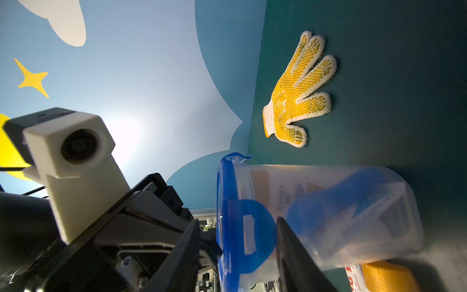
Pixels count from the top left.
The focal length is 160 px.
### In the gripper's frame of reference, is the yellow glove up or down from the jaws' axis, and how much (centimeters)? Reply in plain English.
The gripper's vertical error to the yellow glove, expressed in its own frame, is 3.0 centimetres up.

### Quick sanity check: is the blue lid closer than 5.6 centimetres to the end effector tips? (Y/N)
Y

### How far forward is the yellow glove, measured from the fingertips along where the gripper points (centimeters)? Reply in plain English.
In the pointing direction, the distance still to close between the jaws and the yellow glove is 21.3 centimetres.

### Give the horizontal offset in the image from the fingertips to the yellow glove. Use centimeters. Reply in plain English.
Laterally, the yellow glove lies away from the gripper tips by 10.5 centimetres right.

